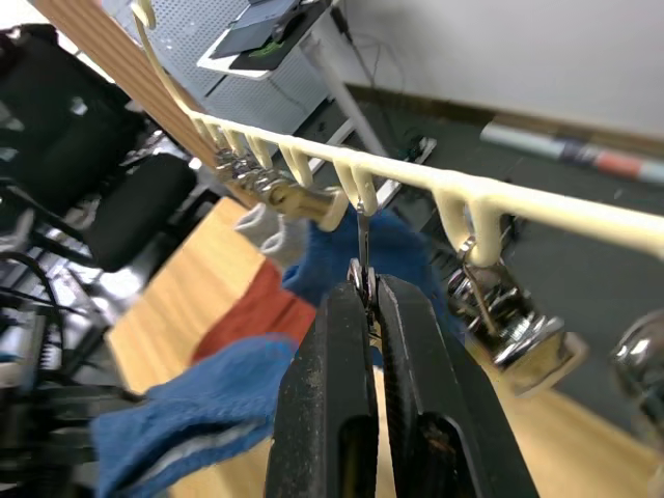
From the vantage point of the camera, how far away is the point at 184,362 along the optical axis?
517 mm

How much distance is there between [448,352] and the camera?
0.231 feet

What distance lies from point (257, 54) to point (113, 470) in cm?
108.0

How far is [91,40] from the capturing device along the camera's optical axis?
433 millimetres

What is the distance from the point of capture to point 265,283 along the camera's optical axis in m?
0.517

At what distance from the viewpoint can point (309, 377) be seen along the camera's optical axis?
66 millimetres

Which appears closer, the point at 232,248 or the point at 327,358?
the point at 327,358

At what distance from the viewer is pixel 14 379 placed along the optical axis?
19.2cm

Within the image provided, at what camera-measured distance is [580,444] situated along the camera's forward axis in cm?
27.7

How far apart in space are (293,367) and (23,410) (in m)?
0.188

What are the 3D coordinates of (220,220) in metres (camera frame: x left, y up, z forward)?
(0.185, 0.042, 0.667)

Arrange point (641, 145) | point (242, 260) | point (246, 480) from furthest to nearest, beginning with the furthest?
1. point (641, 145)
2. point (242, 260)
3. point (246, 480)

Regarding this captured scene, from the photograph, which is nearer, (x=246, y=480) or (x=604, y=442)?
(x=604, y=442)

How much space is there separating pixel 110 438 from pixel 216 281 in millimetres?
414

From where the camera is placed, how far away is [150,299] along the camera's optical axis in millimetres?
643

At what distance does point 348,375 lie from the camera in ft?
0.213

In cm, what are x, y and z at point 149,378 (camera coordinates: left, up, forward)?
(24.1, -17.4, 53.0)

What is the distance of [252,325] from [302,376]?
1.426 feet

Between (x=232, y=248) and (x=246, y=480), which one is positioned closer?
(x=246, y=480)

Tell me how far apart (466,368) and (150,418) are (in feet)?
0.485

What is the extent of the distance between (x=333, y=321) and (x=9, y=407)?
0.195 meters

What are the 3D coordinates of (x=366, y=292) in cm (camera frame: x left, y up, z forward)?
(-0.8, -1.1, 9.7)

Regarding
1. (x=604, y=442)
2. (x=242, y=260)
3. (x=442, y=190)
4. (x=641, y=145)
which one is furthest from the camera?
(x=641, y=145)
